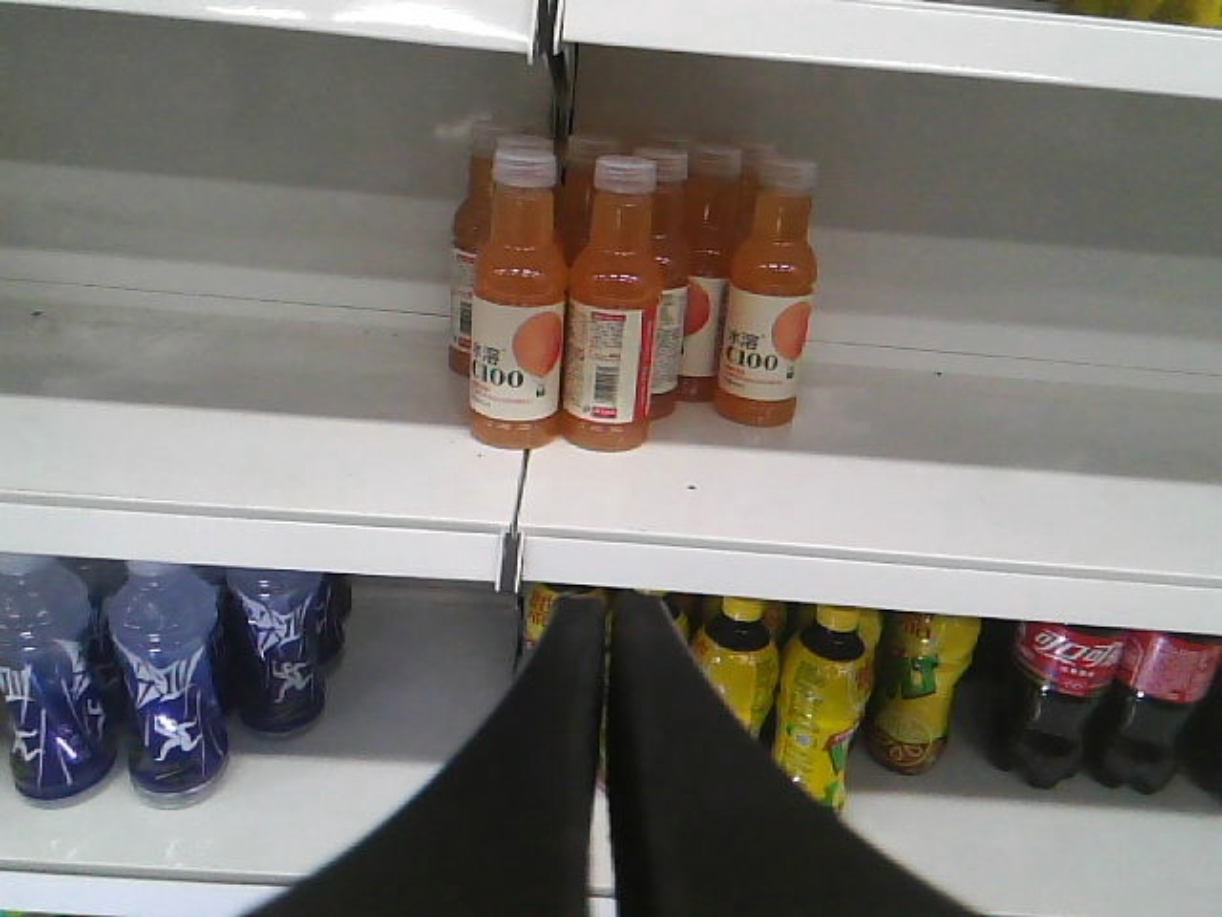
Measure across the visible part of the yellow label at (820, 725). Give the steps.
Real size ≈ 5.5 cm
Opposite edges: (777, 715), (853, 733)
Size in the image = √((853 - 777)² + (733 - 715)²) = 78 px
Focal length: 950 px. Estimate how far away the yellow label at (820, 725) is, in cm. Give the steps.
Distance from the camera = focal length · real size / size in the image = 950 · 5.5 / 78 = 67.0 cm
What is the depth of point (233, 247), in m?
0.827
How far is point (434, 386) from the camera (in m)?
0.742
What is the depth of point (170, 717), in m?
0.688
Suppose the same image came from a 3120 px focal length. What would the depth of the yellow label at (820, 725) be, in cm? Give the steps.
Distance from the camera = focal length · real size / size in the image = 3120 · 5.5 / 78 = 220.0 cm
